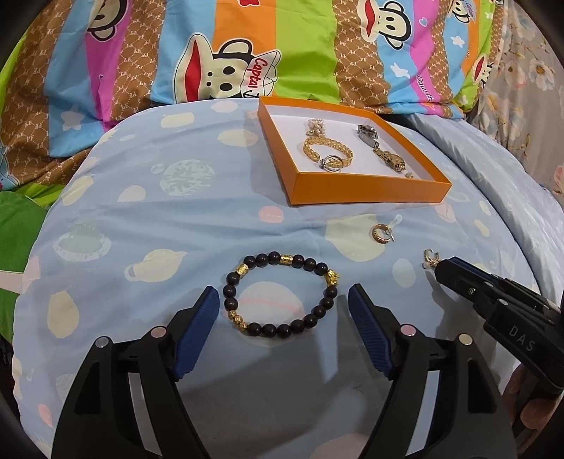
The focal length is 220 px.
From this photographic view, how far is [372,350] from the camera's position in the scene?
77mm

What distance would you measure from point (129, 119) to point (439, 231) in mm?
474

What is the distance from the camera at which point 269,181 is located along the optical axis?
191 mm

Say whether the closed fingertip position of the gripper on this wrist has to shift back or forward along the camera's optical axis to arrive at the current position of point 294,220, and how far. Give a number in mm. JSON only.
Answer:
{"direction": "forward", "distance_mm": 34}

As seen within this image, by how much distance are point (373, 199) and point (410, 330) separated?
142 millimetres

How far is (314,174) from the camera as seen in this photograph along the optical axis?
0.503 feet

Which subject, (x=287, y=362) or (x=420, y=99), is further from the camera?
(x=420, y=99)

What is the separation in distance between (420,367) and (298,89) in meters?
0.480

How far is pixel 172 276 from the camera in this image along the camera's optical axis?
120mm

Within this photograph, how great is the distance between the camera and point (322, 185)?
16.3cm

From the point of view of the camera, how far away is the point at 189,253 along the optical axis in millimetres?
133

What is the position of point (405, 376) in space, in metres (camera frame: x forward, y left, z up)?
(0.048, -0.039, -0.046)

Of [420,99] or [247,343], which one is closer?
[247,343]

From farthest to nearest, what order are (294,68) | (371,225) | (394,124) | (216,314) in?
(394,124), (294,68), (371,225), (216,314)

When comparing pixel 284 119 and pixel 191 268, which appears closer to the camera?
pixel 191 268

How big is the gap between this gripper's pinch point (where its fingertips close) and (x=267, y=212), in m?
0.061

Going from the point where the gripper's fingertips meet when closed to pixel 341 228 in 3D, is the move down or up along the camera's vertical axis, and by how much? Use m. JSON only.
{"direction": "up", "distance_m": 0.036}

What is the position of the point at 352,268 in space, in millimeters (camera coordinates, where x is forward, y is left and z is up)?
(144, -49, -27)

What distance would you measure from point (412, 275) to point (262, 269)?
11.6 centimetres

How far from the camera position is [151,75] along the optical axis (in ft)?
0.961

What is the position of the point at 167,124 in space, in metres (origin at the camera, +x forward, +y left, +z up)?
(0.247, 0.159, 0.146)

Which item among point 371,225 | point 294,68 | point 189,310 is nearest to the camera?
point 189,310

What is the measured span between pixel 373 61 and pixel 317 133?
37.0 centimetres

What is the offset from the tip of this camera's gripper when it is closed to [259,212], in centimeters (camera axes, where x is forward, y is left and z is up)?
(3.5, 1.7, 4.8)

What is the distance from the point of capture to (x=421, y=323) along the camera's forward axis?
0.119 metres

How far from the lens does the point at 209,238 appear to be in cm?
14.3

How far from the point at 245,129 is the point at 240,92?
17.1cm
